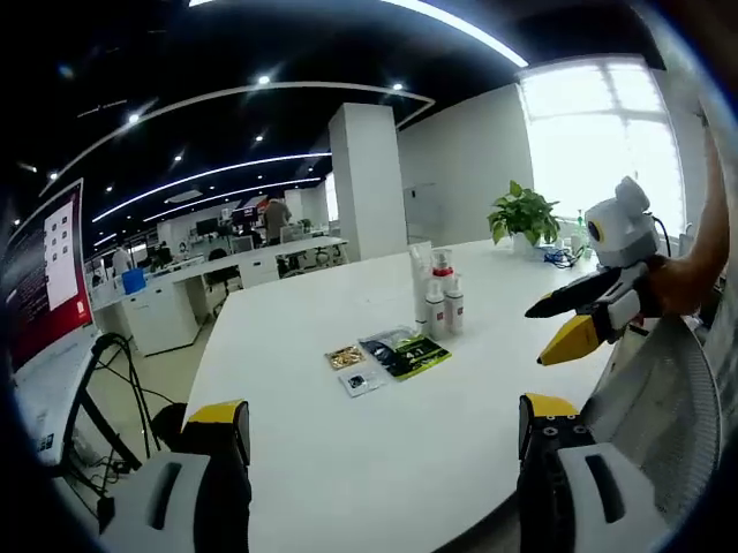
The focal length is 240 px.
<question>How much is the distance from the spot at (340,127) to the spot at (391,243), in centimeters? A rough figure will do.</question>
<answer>170 centimeters</answer>
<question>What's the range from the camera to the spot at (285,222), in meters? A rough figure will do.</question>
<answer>4.05 meters</answer>
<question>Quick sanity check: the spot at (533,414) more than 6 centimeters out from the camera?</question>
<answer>Yes</answer>
